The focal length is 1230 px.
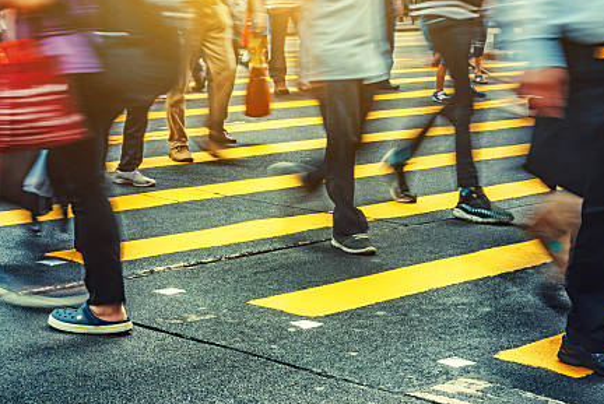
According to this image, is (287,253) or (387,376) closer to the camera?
(387,376)

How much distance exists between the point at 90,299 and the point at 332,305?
1162 mm

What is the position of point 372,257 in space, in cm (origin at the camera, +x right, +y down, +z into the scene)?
(38, 30, 666)

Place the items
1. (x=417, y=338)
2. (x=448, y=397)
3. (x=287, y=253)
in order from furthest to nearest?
(x=287, y=253) > (x=417, y=338) > (x=448, y=397)

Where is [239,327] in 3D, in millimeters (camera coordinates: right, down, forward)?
(-264, 534, 5208)

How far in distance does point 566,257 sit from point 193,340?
1.72 m

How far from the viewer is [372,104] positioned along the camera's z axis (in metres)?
6.84

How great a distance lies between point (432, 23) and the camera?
23.9ft

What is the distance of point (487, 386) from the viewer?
14.6 feet

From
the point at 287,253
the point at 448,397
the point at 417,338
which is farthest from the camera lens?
the point at 287,253

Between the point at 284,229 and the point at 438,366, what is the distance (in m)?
2.75

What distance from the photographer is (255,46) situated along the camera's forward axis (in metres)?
9.70

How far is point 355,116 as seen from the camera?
6.67 metres

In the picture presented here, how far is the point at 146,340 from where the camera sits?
197 inches

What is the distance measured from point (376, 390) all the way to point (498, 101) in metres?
10.3

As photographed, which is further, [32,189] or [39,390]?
[32,189]

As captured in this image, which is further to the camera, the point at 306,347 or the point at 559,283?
the point at 559,283

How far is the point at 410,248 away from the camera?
689 cm

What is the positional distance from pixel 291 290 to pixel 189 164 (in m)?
4.02

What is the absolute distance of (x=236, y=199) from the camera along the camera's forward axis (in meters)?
8.28

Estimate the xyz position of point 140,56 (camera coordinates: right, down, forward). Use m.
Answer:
(-0.61, -0.55, 4.67)

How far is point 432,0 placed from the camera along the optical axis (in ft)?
23.9

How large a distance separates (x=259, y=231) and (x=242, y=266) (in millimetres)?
908
